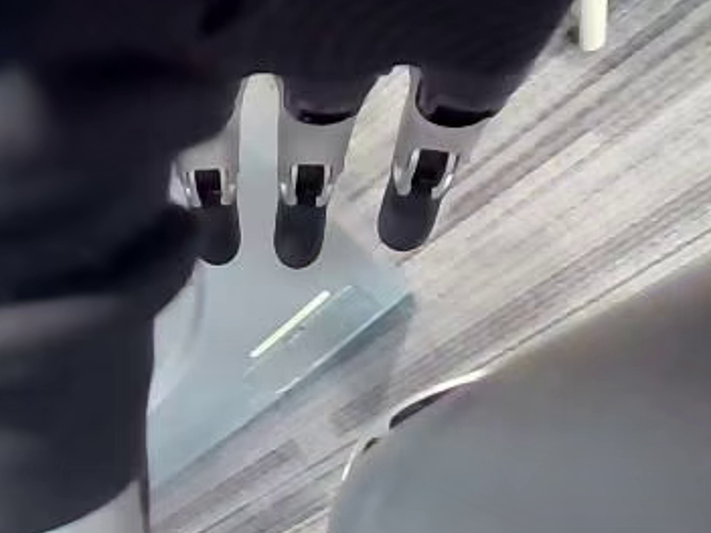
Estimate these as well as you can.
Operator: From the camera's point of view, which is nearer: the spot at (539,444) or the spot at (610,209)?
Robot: The spot at (539,444)
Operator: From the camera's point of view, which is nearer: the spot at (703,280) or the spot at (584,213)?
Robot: The spot at (703,280)
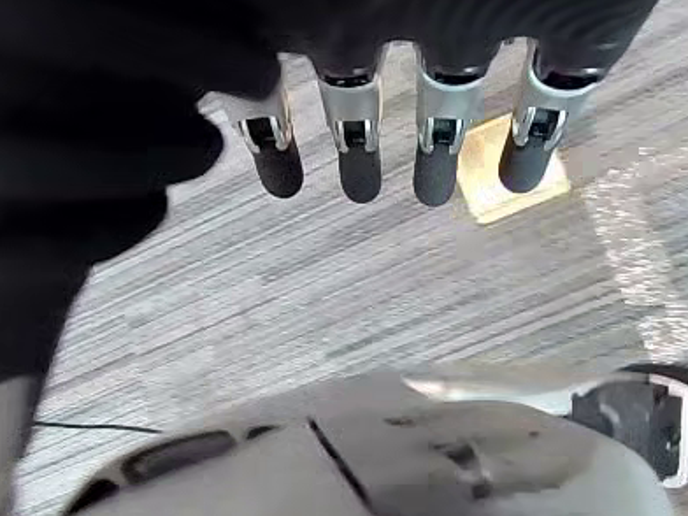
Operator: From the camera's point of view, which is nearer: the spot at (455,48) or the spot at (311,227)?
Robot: The spot at (455,48)
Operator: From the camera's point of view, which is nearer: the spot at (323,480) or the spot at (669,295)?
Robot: The spot at (323,480)
